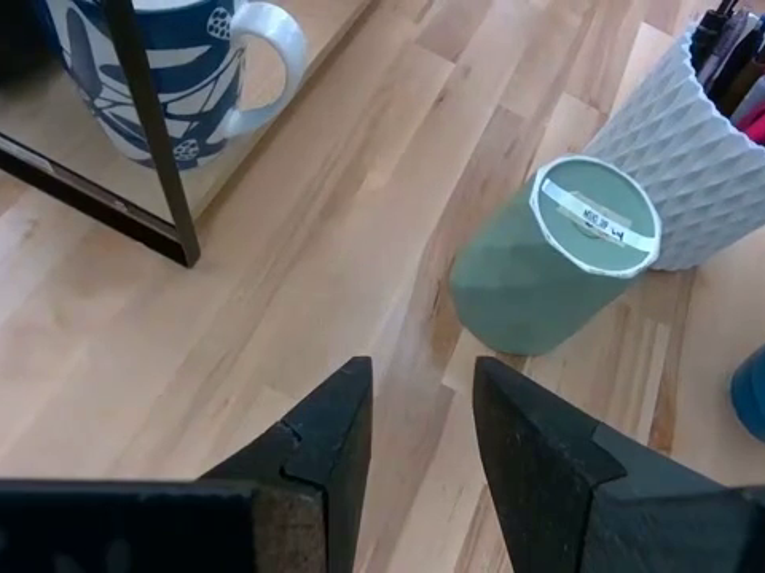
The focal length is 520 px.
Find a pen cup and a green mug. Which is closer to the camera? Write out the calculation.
Pen cup: at (721, 185), depth ≈ 28.2 cm
Green mug: at (564, 247), depth ≈ 24.4 cm
Depths: 24.4 < 28.2
Closer: green mug
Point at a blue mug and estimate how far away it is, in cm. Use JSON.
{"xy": [196, 31], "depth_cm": 19.1}
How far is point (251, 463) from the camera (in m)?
0.063
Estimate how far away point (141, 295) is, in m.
0.288
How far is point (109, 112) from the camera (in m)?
0.227
